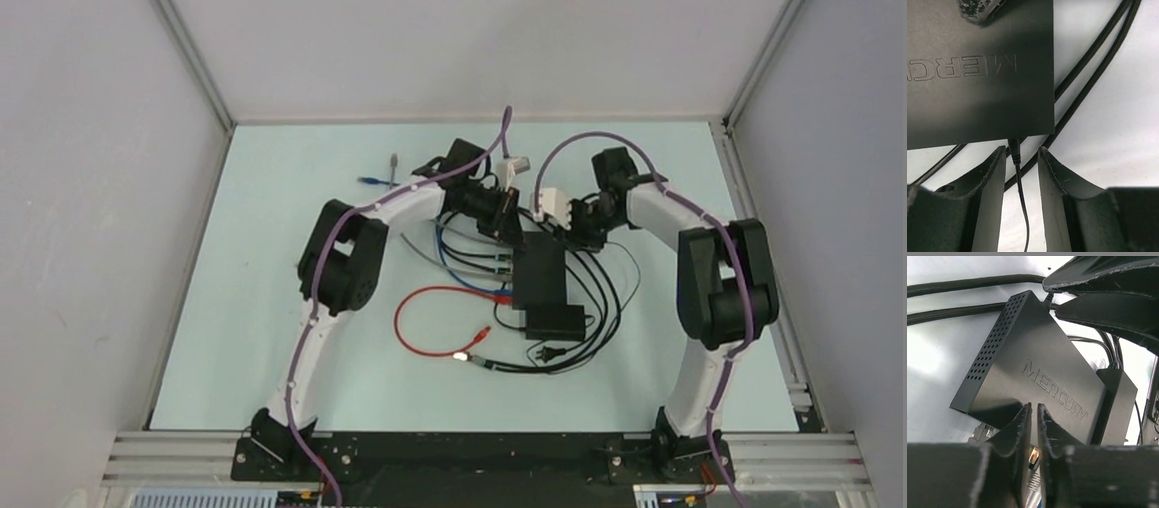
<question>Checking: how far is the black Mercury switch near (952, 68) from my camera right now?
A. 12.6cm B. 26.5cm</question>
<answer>A</answer>
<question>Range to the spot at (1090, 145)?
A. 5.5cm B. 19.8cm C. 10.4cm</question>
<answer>B</answer>
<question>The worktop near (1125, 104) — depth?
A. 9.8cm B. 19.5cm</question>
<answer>B</answer>
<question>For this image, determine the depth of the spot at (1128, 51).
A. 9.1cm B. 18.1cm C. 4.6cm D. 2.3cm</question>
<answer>B</answer>
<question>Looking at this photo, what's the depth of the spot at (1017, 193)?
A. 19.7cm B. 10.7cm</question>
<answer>A</answer>
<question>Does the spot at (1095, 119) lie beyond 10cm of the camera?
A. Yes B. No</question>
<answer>A</answer>
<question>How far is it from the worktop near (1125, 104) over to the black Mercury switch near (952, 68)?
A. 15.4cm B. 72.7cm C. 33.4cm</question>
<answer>A</answer>
